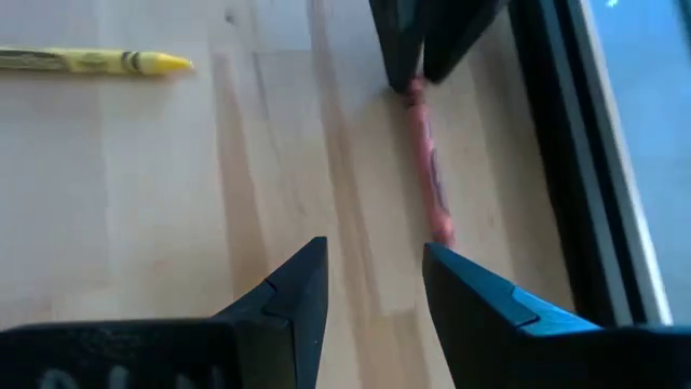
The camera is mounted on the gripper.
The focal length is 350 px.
Q: Turn the photo upside down with a half-turn. Is the yellow crayon at column 61, row 59 then to the left or right of the red crayon at column 425, row 151?
A: right
Q: Would panning the wrist camera slightly right bring the yellow crayon at column 61, row 59 nearer the image centre?
A: no
Q: Rejecting the object shown lower in the frame, which of the yellow crayon at column 61, row 59 or the red crayon at column 425, row 151 would be chosen?
A: the yellow crayon
